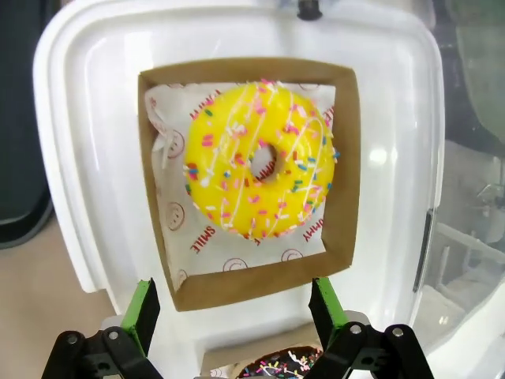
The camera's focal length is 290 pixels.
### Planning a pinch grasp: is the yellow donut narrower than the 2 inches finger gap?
No

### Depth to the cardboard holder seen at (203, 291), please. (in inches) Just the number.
7.0

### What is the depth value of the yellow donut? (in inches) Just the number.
5.7

